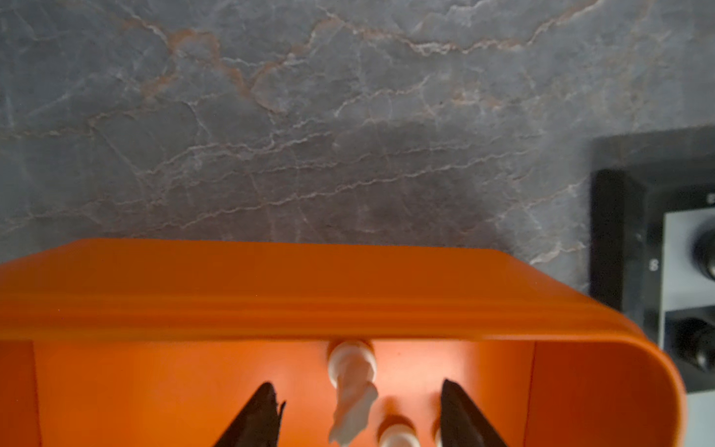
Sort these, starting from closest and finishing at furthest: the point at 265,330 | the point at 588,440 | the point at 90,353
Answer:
the point at 265,330 < the point at 588,440 < the point at 90,353

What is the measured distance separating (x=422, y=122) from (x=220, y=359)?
0.109 meters

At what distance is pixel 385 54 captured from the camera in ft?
0.367

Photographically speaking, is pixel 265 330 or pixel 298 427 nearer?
pixel 265 330

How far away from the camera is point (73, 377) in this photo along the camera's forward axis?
0.398 ft

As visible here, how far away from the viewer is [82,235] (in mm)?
117

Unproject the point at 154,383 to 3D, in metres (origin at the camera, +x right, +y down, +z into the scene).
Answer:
(-0.074, 0.054, 0.123)

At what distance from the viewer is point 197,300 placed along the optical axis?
0.229 ft

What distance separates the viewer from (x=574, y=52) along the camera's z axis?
115mm

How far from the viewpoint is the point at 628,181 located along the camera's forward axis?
4.31 inches

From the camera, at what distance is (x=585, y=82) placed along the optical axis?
0.384 feet

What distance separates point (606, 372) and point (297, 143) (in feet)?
0.371

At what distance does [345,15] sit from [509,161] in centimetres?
7.6

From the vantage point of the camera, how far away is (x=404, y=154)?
11.8cm

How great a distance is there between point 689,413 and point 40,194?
244 millimetres

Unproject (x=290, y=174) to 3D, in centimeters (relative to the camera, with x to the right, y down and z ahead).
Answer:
(-2.4, -1.7, 11.7)
